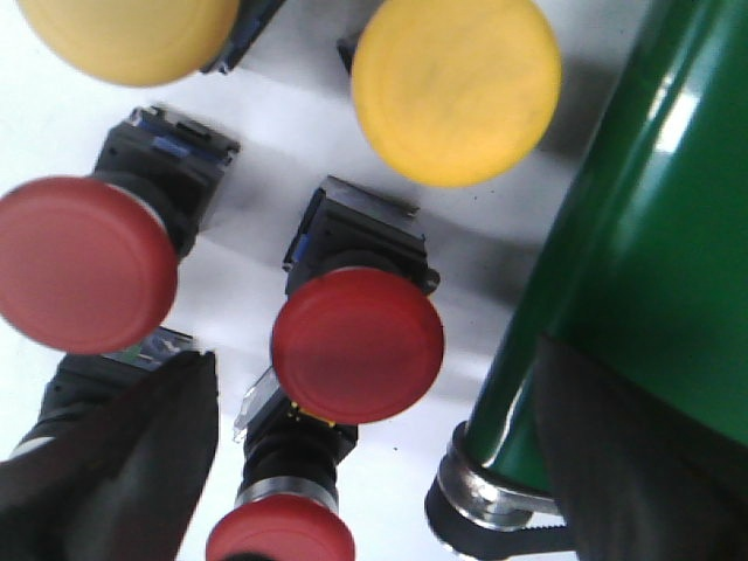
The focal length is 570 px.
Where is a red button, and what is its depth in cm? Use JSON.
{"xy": [87, 257], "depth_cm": 11.2}
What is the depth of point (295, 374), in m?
0.122
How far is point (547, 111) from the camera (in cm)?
10.6
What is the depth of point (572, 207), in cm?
12.1
